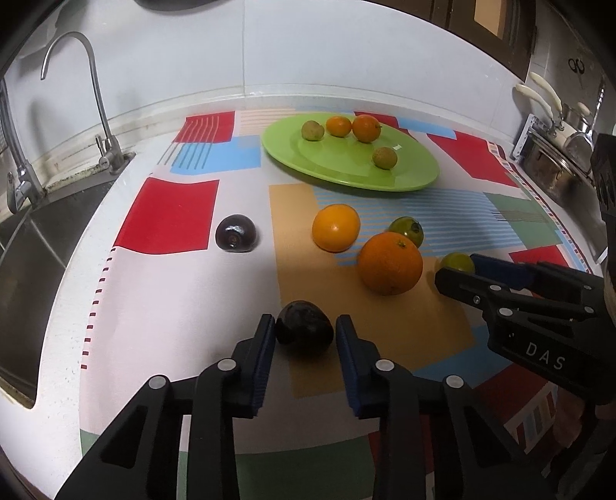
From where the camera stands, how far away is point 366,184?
19.3cm

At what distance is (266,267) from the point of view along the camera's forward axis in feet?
0.507

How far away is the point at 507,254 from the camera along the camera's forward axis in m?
0.183

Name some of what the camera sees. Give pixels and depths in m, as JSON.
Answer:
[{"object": "glossy dark purple plum", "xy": [235, 233], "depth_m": 0.147}, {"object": "patterned tablecloth", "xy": [165, 292], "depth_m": 0.135}]

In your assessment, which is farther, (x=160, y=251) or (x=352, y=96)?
(x=352, y=96)

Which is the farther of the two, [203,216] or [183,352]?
[203,216]

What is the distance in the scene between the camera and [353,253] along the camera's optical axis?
6.58 inches

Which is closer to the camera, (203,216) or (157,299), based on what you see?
(157,299)

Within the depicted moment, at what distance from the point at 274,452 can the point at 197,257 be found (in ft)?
0.439

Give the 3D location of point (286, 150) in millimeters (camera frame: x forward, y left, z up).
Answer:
(232, 20, 118)

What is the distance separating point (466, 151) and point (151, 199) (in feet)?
1.700

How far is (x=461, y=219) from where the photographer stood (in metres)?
0.208

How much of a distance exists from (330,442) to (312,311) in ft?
0.227

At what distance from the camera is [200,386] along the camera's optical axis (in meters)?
0.063

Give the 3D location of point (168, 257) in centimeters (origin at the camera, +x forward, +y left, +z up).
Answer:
(15.3, 10.0, 0.3)

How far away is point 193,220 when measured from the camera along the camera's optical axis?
6.99 inches

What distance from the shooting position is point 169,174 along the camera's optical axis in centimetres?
21.1

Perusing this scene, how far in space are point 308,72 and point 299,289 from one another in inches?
14.49
